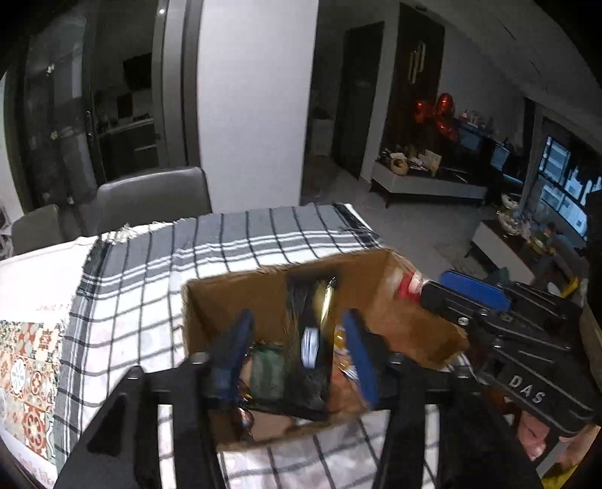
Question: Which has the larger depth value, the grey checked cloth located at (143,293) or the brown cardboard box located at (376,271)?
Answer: grey checked cloth

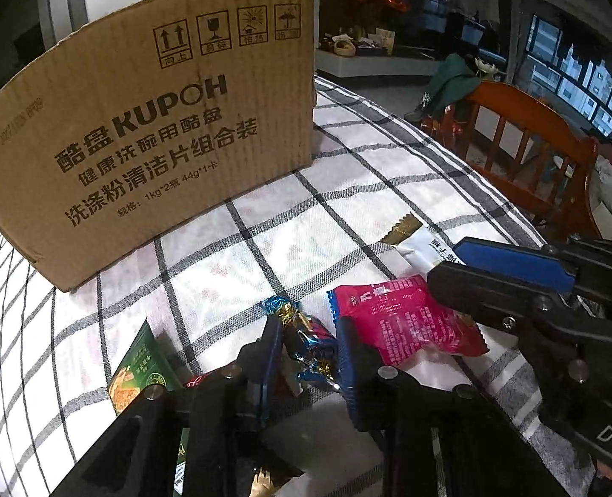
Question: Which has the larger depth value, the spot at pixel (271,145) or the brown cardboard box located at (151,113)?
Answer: spot at pixel (271,145)

